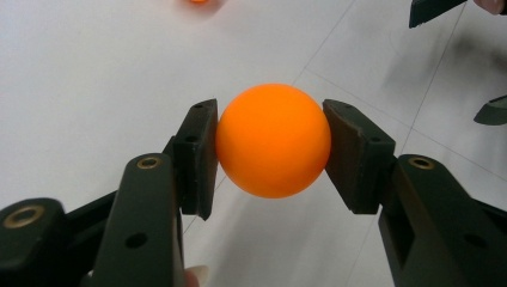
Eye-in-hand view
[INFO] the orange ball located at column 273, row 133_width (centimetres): 4
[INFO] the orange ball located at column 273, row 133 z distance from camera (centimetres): 8
